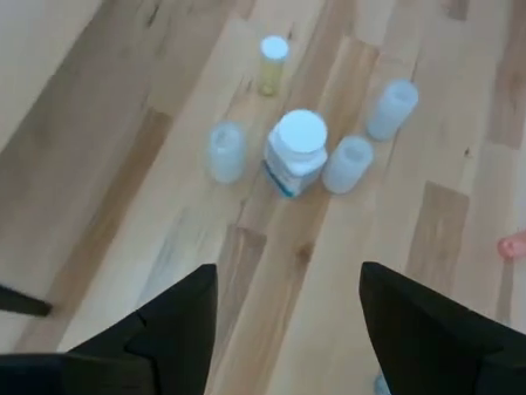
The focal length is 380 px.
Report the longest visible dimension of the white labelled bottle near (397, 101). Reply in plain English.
About 63 mm.
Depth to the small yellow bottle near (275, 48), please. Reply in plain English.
Its depth is about 350 mm.
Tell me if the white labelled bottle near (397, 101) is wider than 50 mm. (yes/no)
No
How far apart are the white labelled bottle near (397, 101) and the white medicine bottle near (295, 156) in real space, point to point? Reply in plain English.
I'd say 120 mm.
